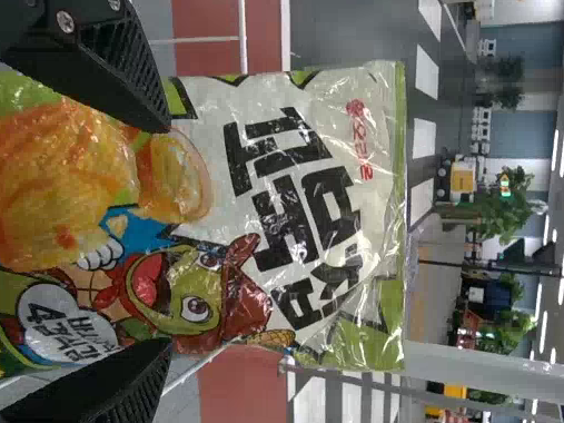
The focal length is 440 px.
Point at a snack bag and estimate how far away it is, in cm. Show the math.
Pixel: (249, 227)
Edge pixels: (187, 77), (196, 352)
Span in pixels = √((196 − 187)² + (352 − 77)²) = 275 px
True span ≈ 11.9 cm
Depth = focal length × true span / span in pixels = 440 × 11.9 / 275 = 19.0 cm
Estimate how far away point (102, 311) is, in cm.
17.2
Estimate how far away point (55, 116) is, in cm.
16.9
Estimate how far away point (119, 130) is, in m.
0.180
